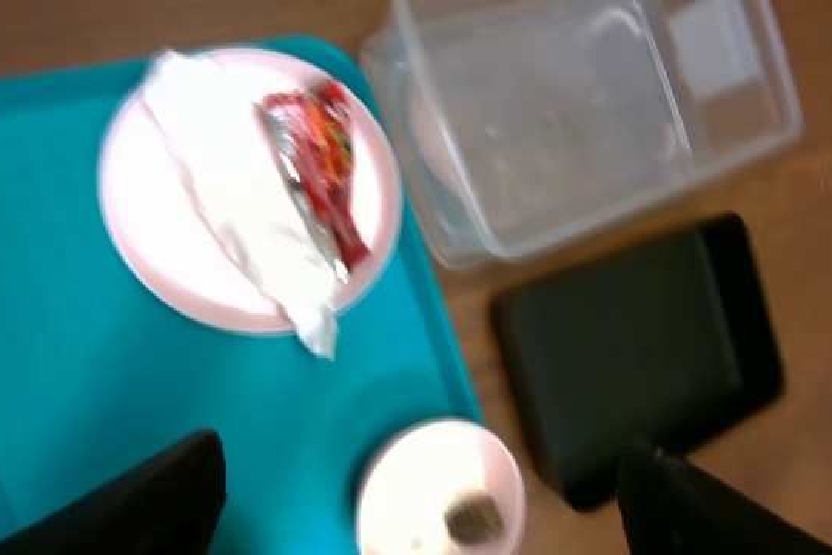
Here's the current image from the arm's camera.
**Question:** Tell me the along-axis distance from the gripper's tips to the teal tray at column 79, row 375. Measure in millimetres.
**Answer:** 175

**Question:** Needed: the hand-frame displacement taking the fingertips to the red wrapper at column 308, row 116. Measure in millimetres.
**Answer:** 79 left, 21 up, 285 forward

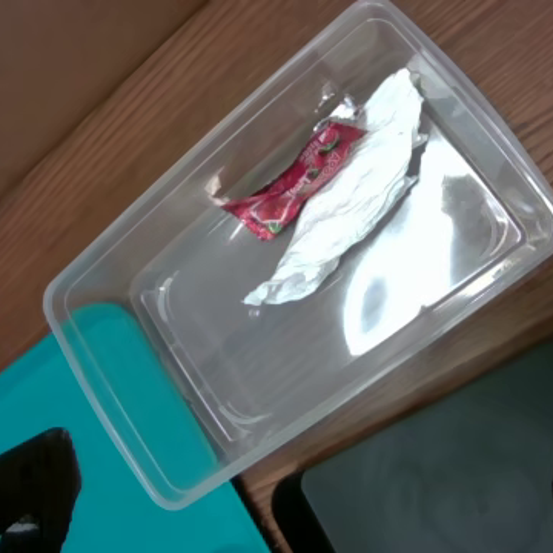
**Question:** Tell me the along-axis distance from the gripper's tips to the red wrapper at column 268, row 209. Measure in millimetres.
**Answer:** 301

